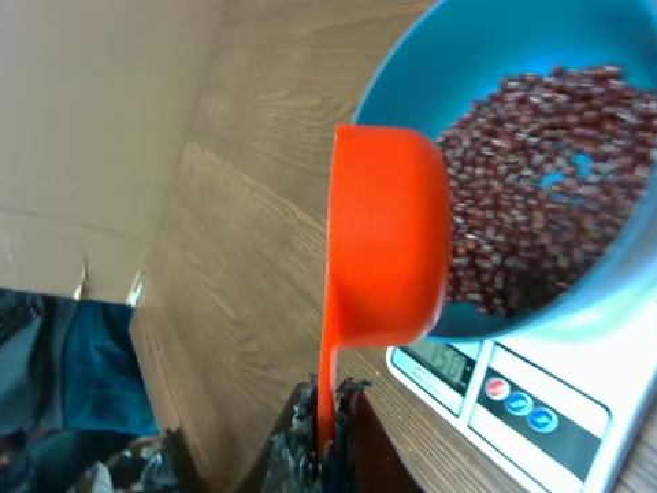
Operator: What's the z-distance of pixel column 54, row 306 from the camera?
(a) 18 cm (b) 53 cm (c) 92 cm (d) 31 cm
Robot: c
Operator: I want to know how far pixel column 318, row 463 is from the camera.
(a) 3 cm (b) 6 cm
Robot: b
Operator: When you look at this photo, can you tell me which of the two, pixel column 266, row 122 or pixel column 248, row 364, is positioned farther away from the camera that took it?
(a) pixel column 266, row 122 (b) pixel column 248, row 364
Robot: a
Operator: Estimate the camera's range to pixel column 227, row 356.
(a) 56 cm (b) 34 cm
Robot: a
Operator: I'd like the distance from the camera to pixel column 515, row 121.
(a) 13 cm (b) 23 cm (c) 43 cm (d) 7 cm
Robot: b
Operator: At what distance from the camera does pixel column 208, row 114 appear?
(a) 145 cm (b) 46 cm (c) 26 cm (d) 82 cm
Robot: d
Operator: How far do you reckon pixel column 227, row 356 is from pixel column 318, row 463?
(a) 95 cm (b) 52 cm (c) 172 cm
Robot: b
